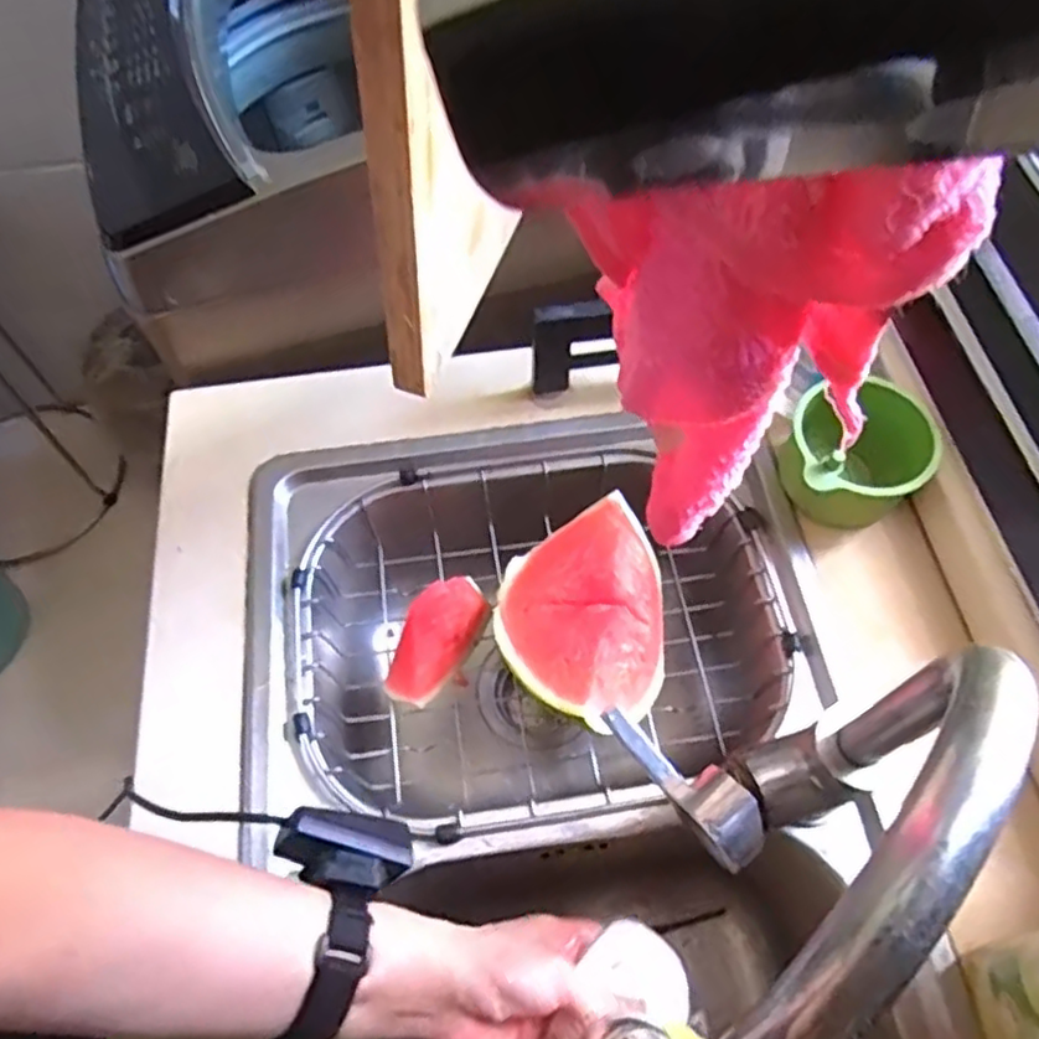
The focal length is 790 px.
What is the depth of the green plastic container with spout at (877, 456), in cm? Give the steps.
Opposite edges: (777, 451), (942, 451)
Real size ≈ 12.4 cm
Size in the image = 942 - 777 = 165 px
Distance = focal length * real size / size in the image = 790 * 12.4 / 165 = 59.4 cm
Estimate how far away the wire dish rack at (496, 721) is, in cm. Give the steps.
Opposite edges: (284, 635), (789, 635)
Real size ≈ 39.5 cm
Size in the image = 789 - 284 = 505 px
Distance = focal length * real size / size in the image = 790 * 39.5 / 505 = 61.8 cm
